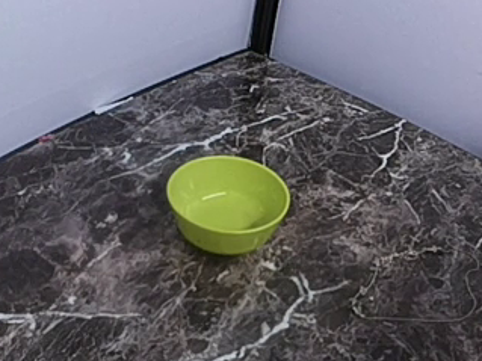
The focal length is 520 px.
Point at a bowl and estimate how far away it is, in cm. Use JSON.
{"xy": [228, 200], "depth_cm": 52.0}
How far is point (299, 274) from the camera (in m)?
0.49
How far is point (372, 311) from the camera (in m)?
0.47
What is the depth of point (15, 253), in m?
0.45
